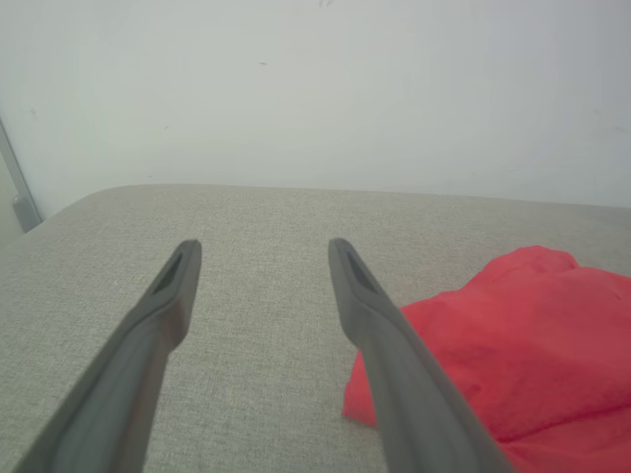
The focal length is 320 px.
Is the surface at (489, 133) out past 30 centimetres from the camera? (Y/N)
Y.
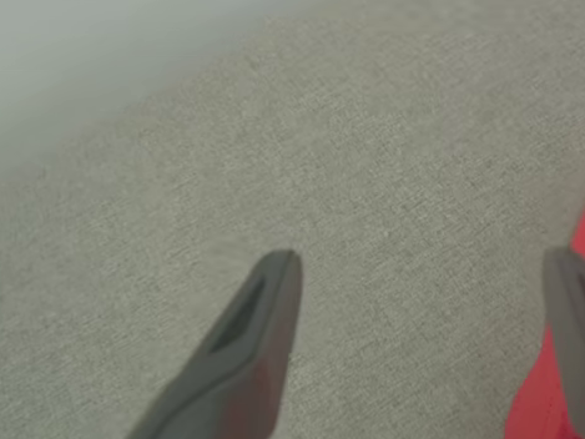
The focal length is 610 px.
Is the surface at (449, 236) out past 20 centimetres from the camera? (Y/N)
Y.
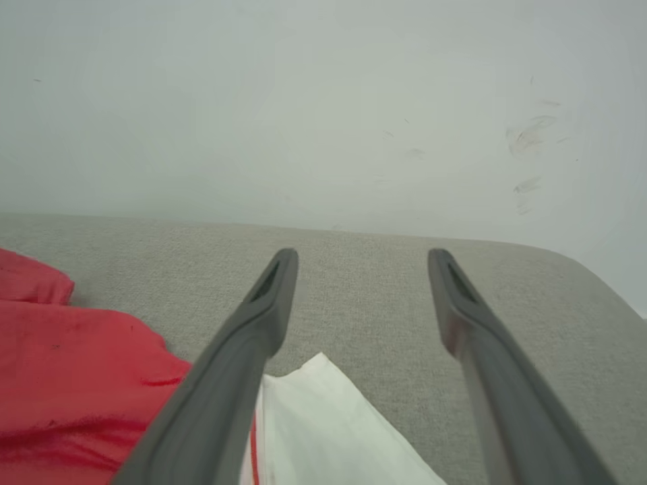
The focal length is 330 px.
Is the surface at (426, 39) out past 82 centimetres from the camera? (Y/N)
N.
